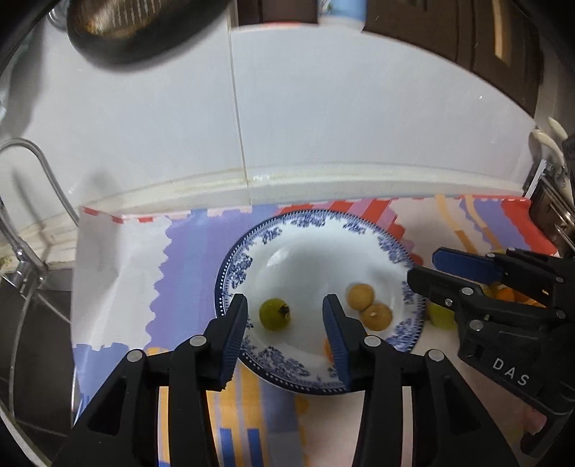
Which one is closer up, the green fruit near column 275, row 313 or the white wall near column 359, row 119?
the green fruit
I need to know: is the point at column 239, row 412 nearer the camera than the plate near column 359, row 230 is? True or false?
true
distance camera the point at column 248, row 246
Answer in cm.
25.0 cm
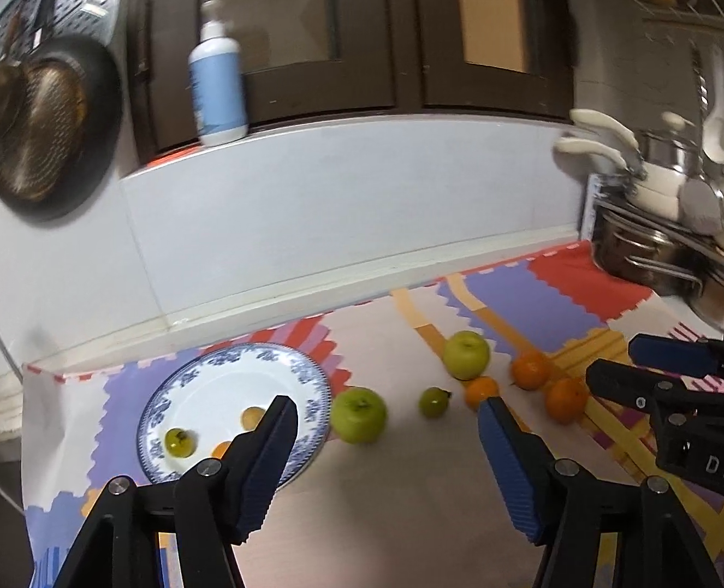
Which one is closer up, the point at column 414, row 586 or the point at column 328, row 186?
the point at column 414, row 586
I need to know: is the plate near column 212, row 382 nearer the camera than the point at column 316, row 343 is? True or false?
true
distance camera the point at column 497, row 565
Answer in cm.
15.9 cm
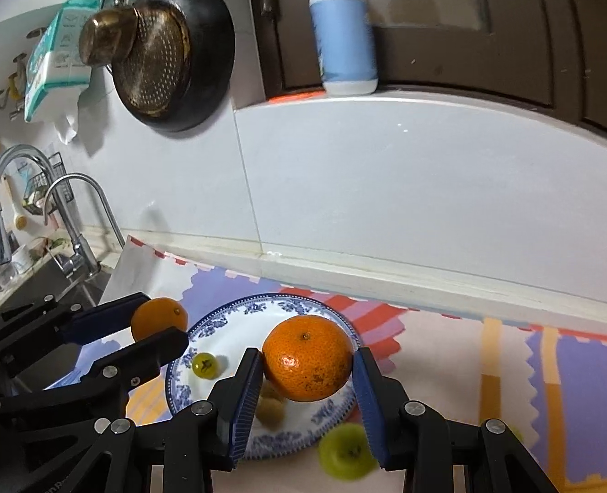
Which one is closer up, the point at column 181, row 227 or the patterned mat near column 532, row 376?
the patterned mat near column 532, row 376
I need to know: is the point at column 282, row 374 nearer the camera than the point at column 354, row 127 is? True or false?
true
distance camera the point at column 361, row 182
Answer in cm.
29.0 cm
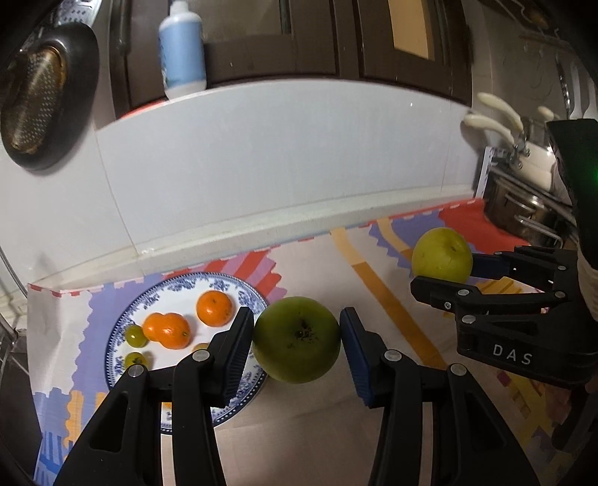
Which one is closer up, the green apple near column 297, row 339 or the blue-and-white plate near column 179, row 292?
the green apple
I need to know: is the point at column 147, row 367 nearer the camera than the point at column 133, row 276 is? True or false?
true
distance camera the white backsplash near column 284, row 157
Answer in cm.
29.2 cm
